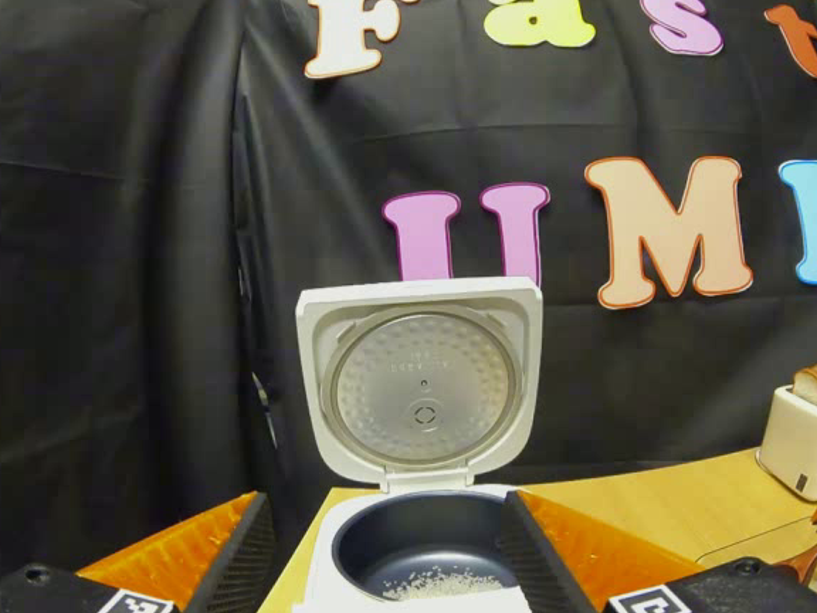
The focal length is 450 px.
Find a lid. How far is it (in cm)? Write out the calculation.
Pixel: (416, 346)
Endpoints: (307, 391), (536, 377)
Apparent size = sqrt((536 - 307)**2 + (391 - 377)**2) = 229 px
True size ~ 22.5 cm
Distance = focal length * true size / apparent size = 450 * 22.5 / 229 = 44.2 cm
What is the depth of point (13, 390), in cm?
37.6
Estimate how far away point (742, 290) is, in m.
0.66
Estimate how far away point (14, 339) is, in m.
0.39
